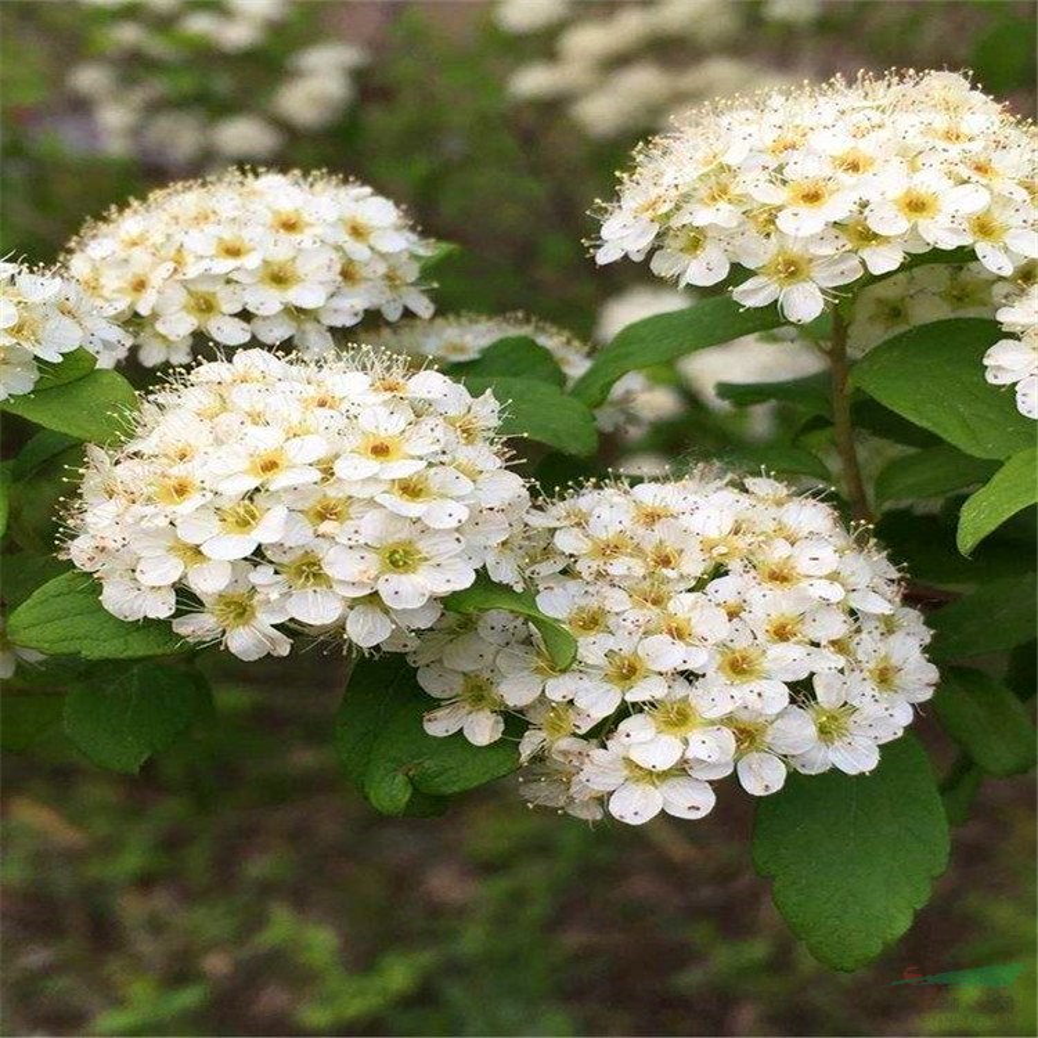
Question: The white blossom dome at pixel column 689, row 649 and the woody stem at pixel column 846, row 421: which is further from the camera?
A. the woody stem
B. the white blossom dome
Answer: A.

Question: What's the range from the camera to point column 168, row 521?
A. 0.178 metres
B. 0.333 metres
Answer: A.

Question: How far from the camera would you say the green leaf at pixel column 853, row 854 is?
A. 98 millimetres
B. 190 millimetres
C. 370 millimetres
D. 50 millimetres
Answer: B.

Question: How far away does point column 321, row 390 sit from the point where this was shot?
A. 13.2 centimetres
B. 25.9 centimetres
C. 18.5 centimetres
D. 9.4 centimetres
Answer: C.

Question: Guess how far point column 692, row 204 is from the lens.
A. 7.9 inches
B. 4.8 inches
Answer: A.

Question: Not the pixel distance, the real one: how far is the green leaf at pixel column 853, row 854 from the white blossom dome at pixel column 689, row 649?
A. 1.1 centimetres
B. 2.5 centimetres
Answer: B.

